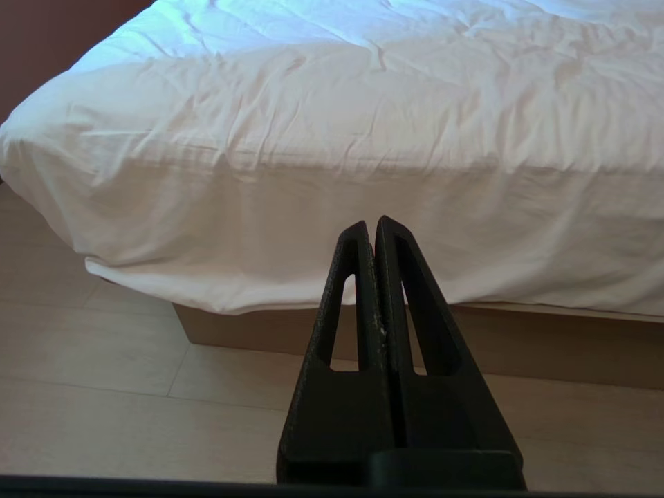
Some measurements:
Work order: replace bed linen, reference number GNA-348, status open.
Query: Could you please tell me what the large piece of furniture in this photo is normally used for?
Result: It is normally used for sleeping or resting on.
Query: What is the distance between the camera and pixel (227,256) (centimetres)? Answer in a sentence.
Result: The range from the camera to pixel (227,256) is 68.8 centimeters.
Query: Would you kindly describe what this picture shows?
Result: A black two-fingered gripper points towards a bed draped in a pale, wrinkled cover, with a light wood-look floor below.
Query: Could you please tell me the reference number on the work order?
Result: GNA-348
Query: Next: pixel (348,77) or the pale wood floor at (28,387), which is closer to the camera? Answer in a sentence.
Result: Of pixel (348,77) and the pale wood floor at (28,387), the lower depth value goes to pixel (348,77).
